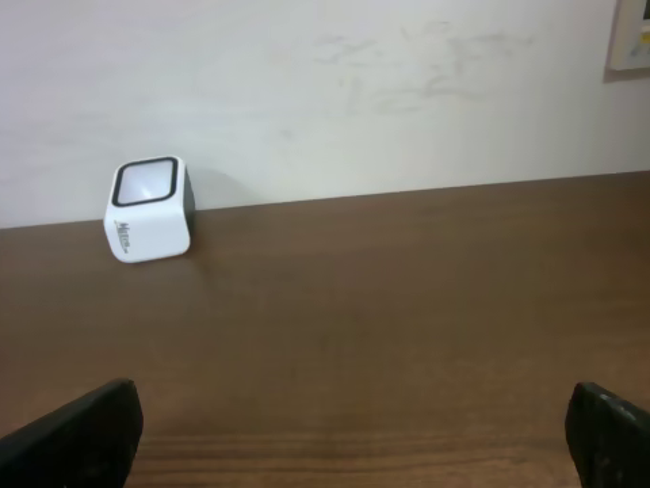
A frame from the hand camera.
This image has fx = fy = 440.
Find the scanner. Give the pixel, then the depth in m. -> (150, 210), 0.515 m
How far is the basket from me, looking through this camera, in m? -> not visible
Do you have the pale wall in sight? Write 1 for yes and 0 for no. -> 1
